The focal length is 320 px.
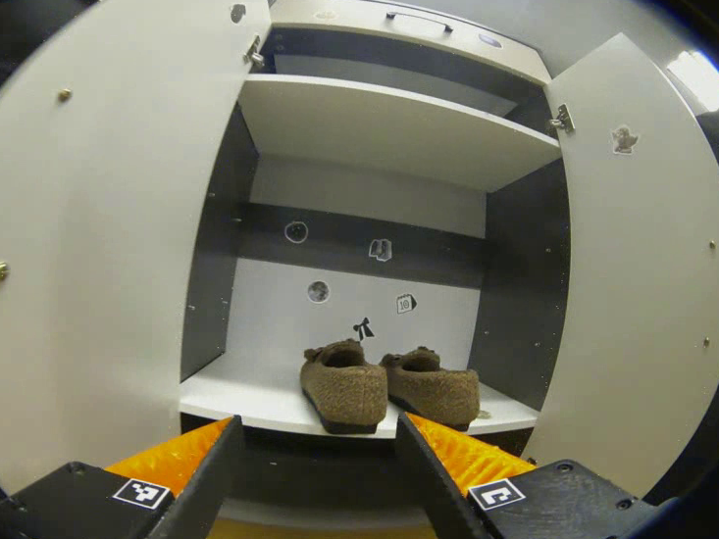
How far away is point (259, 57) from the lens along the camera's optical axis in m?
0.353

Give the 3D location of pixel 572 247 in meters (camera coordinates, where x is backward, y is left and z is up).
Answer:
(-0.363, -0.297, 0.038)

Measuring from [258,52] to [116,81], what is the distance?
0.353m

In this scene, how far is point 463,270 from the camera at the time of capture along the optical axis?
0.648 m

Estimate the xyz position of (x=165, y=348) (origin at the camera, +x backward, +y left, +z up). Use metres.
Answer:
(-0.258, 0.190, -0.088)

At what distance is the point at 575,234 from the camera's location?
0.357m

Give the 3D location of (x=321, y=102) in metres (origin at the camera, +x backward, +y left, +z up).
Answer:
(-0.395, 0.048, 0.277)

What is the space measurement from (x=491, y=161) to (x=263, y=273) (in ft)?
1.602

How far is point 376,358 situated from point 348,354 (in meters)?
0.261

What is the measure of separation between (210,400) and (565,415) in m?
0.440

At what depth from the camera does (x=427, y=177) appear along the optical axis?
2.091ft

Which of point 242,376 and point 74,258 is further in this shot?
point 242,376

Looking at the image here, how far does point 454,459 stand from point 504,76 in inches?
24.17

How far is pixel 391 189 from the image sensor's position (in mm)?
633

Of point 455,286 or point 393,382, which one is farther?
point 455,286

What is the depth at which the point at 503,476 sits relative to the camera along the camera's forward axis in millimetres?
80

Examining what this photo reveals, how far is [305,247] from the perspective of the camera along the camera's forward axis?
0.598 m

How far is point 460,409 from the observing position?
11.07 inches

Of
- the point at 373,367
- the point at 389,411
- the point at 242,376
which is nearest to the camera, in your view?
the point at 373,367

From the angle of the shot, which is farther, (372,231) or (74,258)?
(372,231)

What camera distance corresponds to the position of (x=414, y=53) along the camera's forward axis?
409 millimetres

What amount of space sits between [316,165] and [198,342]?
0.446m

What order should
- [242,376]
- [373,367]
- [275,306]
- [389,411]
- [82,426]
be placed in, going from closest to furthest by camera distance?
[82,426]
[373,367]
[389,411]
[242,376]
[275,306]
